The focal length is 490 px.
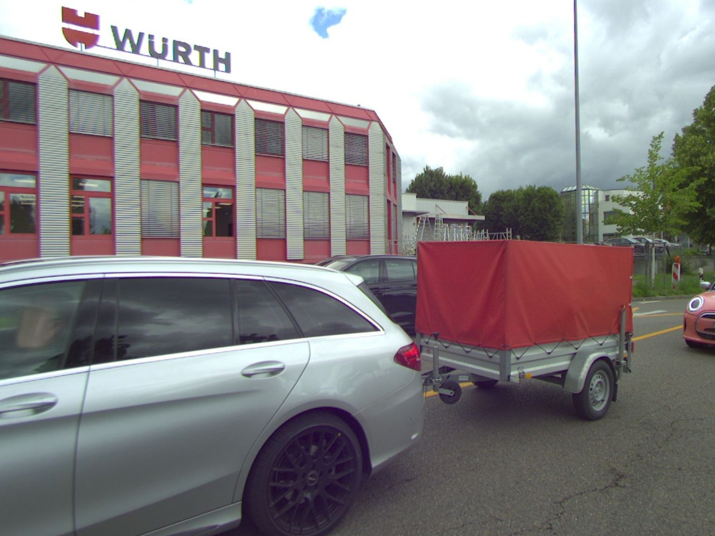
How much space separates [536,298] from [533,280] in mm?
157

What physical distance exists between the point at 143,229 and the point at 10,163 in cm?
426

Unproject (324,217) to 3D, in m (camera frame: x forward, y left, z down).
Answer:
(22.01, 1.43, -2.19)

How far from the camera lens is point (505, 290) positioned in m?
4.01

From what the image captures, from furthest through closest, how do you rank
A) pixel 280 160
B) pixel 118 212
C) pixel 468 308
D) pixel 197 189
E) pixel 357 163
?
pixel 357 163, pixel 280 160, pixel 197 189, pixel 118 212, pixel 468 308

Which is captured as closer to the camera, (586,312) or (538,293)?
(538,293)

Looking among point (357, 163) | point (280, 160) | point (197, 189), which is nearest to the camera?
point (197, 189)

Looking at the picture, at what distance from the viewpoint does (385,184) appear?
23974 millimetres

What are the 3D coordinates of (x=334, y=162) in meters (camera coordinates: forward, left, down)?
(22.14, 1.02, -4.60)

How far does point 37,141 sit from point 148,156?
10.7 feet

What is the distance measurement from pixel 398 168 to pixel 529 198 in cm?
5333

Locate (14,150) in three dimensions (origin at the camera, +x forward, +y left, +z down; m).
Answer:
(16.20, 10.85, -3.62)

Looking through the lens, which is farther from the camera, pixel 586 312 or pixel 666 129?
pixel 666 129

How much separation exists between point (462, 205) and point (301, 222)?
40086 millimetres

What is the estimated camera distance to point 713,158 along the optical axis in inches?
880

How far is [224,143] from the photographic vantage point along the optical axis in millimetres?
19542

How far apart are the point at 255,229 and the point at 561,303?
17127mm

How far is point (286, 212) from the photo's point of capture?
21012 millimetres

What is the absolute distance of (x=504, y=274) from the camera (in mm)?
4030

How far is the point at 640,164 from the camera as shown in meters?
18.8

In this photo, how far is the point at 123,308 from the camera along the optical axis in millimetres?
2898

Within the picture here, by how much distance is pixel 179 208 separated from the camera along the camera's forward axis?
18744 millimetres

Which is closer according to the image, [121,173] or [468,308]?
[468,308]
